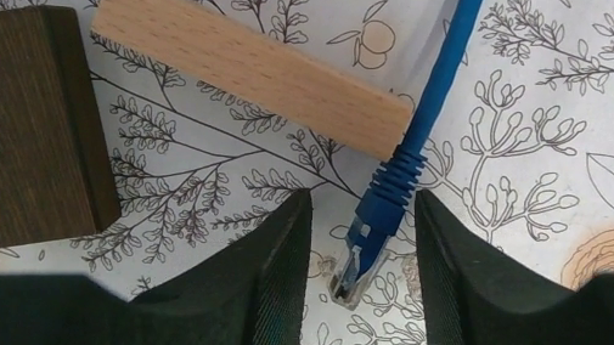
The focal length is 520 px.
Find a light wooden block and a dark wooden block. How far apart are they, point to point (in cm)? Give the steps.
Light wooden block: pixel (251, 68), depth ~ 12.0 cm
Dark wooden block: pixel (26, 123), depth ~ 13.1 cm
Offset across the image ~ 6.1 cm
Depth offset = 13.1 - 12.0 = 1.1 cm
Total distance = sqrt(offset across the image**2 + depth offset**2) = sqrt(6.1**2 + 1.1**2) = 6.2 cm
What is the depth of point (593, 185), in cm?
15.6
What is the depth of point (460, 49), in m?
0.142
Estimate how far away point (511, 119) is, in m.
0.151
